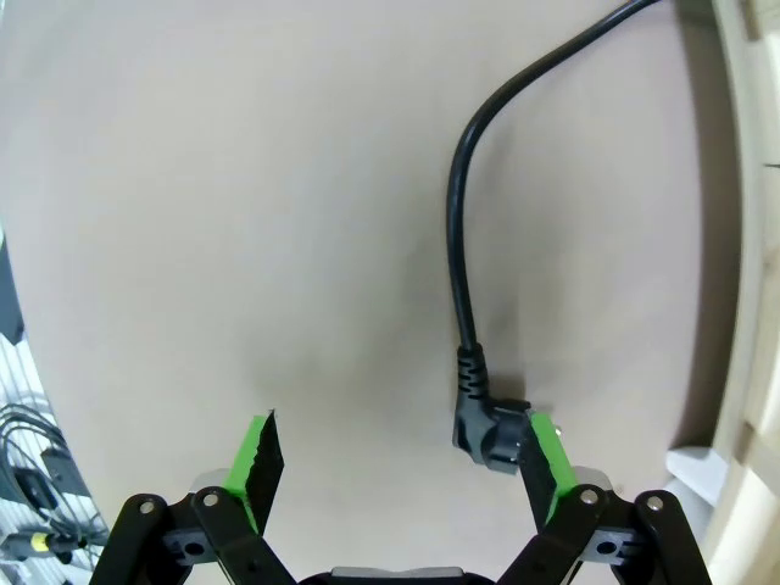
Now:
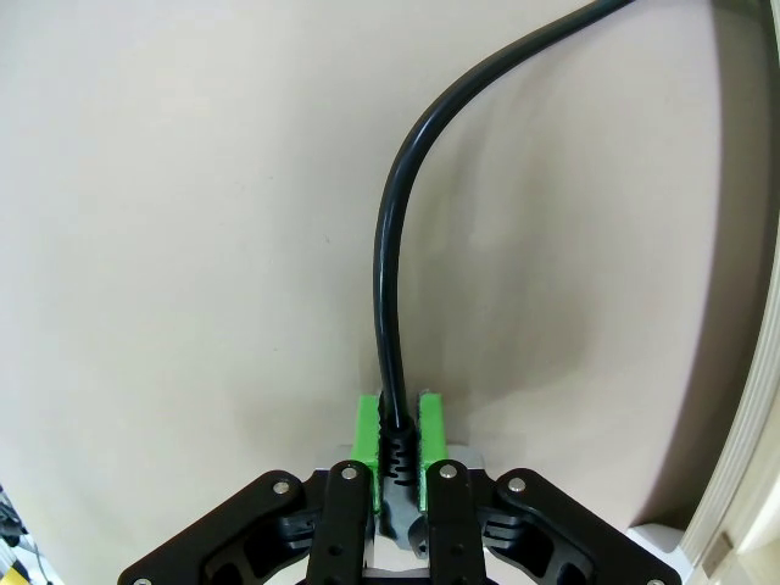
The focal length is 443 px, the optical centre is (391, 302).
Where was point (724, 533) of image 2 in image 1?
[745, 422]
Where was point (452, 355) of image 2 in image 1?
[517, 298]
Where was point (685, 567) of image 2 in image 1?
[720, 465]
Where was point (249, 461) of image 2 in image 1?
[352, 409]
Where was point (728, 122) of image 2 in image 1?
[702, 107]
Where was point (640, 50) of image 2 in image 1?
[631, 61]
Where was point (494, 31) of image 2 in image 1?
[527, 56]
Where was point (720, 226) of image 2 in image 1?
[705, 186]
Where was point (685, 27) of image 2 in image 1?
[663, 39]
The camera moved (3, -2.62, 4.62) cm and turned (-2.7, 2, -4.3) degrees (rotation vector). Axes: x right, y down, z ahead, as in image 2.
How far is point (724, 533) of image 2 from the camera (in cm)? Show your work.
Same point in image 1: (745, 422)
Lens distortion: too large to triangulate
Estimated depth ~ 11.5 cm
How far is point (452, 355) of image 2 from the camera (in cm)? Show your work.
Same point in image 1: (517, 298)
Lens distortion: small
Without the rotation = (517, 298) rotated by (2.7, -2, 4.3) degrees = (501, 286)
Disparity in y = 286 - 355 = -69 px
Pixels from centre = 286 - 302 = -16 px
Depth = (focal length * move down - pixels from centre * move ahead) / disparity = (443 * (-2.62) - (-16) * 4.62) / (-69) = (-1160.66 - (-73.92)) / (-69) = -1086.74 / (-69) = 15.7 cm
